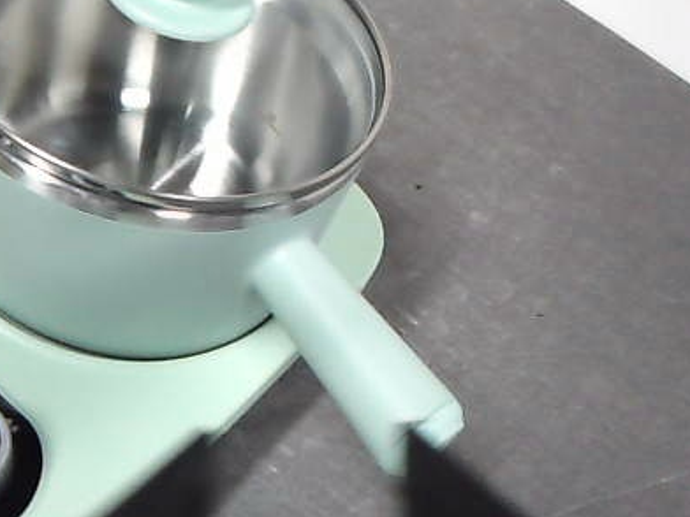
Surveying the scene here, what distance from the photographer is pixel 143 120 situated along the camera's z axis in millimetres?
289

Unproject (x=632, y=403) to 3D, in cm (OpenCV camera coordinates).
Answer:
(15.4, 7.8, 43.5)

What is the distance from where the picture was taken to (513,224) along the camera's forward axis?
49.1 centimetres

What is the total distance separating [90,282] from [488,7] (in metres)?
0.477

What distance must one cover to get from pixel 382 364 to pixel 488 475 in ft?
0.523

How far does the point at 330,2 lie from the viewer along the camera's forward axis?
0.304m

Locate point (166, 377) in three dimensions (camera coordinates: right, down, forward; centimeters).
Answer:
(-6.6, 4.4, 29.0)

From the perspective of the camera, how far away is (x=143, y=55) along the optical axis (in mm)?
275

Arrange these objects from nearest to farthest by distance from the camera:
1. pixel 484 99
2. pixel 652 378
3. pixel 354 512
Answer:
pixel 354 512, pixel 652 378, pixel 484 99

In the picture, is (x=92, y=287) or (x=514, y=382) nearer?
(x=92, y=287)

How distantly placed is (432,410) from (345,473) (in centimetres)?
12.8

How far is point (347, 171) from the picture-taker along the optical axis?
0.261m

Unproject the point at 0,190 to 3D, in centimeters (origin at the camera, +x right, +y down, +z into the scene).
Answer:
(-10.1, -2.0, 23.0)

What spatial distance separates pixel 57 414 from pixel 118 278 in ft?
0.190

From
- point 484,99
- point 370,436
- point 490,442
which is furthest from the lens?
point 484,99

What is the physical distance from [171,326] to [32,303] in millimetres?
48

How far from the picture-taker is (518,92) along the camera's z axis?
578 mm

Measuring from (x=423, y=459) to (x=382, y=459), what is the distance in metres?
0.137

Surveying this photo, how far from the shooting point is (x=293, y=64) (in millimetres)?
295

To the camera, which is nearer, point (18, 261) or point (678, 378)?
point (18, 261)

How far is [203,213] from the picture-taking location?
229 mm

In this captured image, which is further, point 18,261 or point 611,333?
point 611,333

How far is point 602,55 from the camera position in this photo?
645 mm
